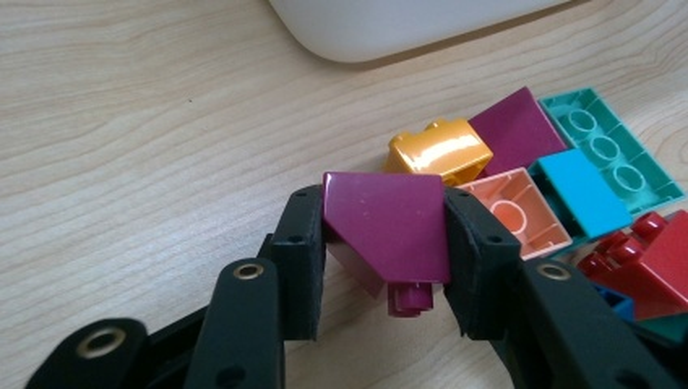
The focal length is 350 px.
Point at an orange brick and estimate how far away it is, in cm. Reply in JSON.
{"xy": [438, 149], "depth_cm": 12.1}
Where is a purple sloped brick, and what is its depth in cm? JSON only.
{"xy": [387, 222], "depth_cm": 9.0}
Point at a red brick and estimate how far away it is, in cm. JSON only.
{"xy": [649, 260], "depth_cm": 10.9}
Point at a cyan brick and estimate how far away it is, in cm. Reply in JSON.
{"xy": [580, 190], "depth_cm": 11.9}
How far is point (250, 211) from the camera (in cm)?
13.8
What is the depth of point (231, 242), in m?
0.13
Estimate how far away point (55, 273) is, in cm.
12.1
